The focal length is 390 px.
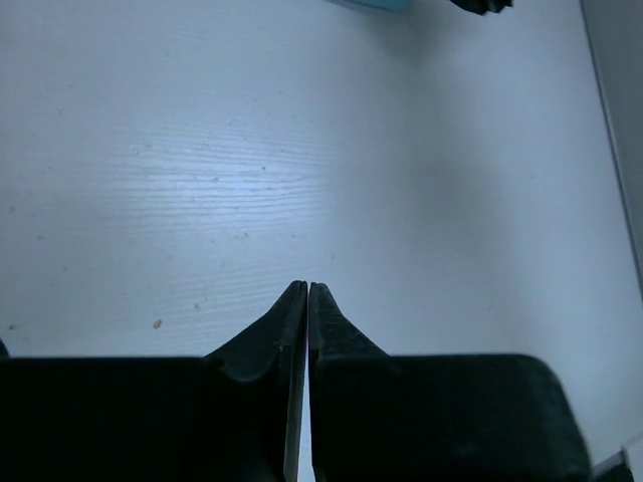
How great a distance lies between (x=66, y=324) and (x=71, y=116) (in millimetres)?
121

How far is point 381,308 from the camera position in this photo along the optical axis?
309mm

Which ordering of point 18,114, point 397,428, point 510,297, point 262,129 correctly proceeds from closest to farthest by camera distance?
point 397,428 < point 18,114 < point 262,129 < point 510,297

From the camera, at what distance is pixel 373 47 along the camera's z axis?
347 mm

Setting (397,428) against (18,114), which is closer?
(397,428)

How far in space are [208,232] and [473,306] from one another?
0.791 feet

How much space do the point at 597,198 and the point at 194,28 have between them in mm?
481

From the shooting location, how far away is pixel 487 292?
366 mm

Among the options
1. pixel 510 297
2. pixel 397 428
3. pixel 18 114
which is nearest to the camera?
pixel 397 428

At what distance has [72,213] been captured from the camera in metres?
0.223

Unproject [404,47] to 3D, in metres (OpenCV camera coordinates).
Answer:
(0.075, -0.185, 0.364)

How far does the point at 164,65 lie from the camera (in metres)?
0.259

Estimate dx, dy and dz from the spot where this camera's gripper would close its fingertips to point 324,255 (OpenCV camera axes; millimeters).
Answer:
(6, -10, 144)

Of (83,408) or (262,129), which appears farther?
(262,129)

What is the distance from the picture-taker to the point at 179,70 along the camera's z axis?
0.264 metres

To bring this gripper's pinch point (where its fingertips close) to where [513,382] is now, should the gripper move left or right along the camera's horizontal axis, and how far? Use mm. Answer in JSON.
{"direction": "right", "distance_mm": 22}

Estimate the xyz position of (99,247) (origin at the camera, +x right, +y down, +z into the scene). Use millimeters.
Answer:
(-130, 0, 227)

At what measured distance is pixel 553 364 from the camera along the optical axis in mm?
393

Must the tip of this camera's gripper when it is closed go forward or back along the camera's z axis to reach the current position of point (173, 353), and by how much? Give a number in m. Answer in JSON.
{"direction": "forward", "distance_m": 0.087}

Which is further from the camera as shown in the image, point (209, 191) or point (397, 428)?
point (209, 191)

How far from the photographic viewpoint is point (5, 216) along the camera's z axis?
0.683 feet

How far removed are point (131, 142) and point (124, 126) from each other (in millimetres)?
11

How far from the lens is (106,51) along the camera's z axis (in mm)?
244

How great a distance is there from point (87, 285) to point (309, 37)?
247mm

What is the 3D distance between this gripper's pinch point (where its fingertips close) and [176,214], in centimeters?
13.8

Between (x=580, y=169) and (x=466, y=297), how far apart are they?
256mm

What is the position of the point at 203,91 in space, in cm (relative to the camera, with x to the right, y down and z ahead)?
(-8.3, -10.7, 27.0)
